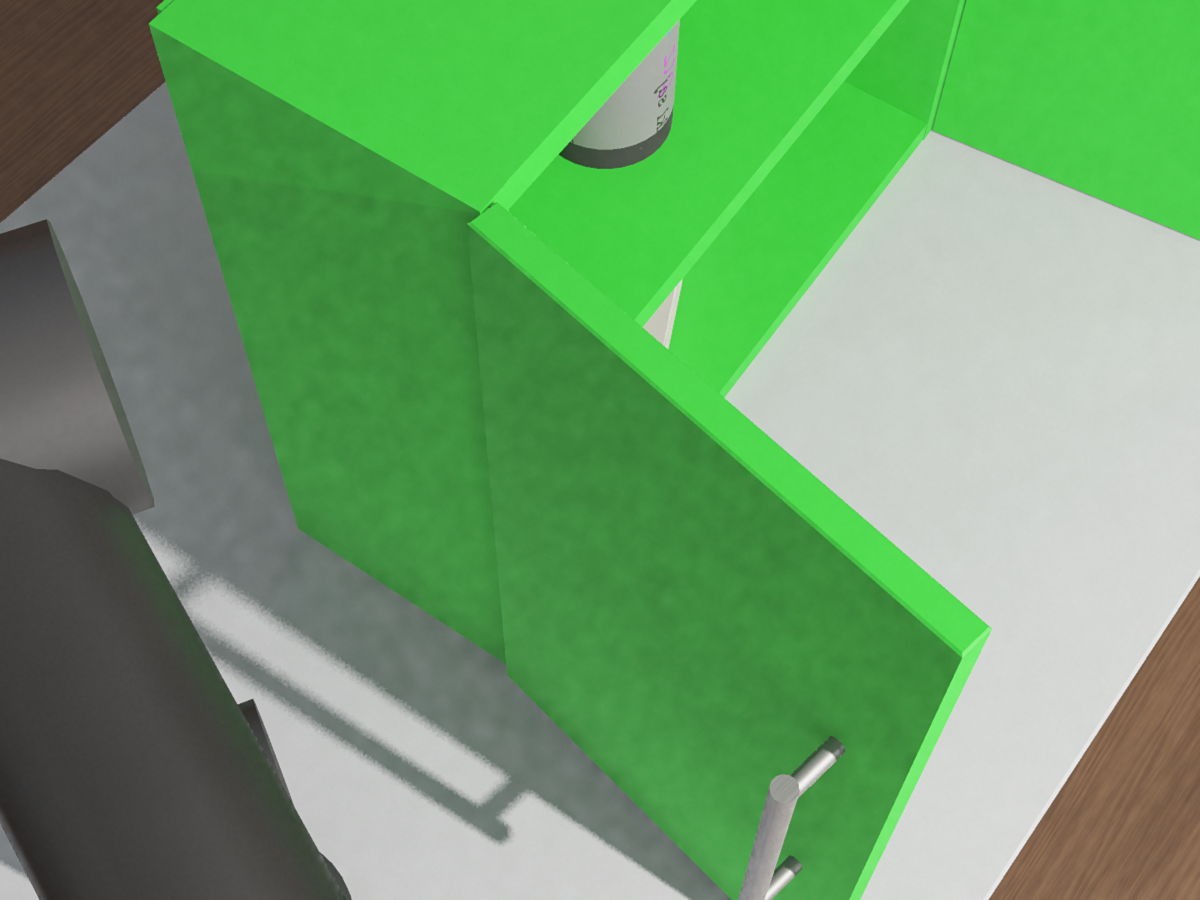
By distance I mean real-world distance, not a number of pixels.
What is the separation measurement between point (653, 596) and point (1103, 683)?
367mm

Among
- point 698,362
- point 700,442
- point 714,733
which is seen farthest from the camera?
point 698,362

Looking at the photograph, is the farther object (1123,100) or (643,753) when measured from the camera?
(1123,100)

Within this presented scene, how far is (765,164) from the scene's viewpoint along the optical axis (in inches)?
34.63

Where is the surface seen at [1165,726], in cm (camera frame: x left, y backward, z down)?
(-58.8, -184.4, 28.8)

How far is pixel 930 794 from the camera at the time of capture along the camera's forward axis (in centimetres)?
93.1

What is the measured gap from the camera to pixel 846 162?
112.3cm

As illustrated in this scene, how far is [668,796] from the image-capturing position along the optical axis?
34.20 inches

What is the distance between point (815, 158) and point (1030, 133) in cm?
13.5

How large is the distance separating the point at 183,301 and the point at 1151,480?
0.59m

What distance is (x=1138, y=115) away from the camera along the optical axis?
1.06 metres

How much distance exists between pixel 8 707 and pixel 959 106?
87.6cm

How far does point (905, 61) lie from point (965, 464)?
0.26 metres

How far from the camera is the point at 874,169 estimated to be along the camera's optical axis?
1.12 meters

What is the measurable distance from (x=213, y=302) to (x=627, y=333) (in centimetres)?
55.3

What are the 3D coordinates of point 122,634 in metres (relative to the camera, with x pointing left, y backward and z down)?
(0.102, -0.378, 0.039)

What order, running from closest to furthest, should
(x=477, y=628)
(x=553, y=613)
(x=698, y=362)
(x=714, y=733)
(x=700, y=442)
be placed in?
(x=700, y=442), (x=714, y=733), (x=553, y=613), (x=477, y=628), (x=698, y=362)

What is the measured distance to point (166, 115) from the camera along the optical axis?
115.8cm

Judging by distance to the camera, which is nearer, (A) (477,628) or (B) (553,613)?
(B) (553,613)

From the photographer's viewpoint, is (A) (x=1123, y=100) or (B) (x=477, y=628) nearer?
(B) (x=477, y=628)

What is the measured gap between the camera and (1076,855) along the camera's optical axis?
177.4cm

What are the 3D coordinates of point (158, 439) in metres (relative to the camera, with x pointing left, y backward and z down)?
(0.258, -1.035, -0.006)

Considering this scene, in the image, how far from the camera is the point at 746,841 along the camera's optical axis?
32.17 inches
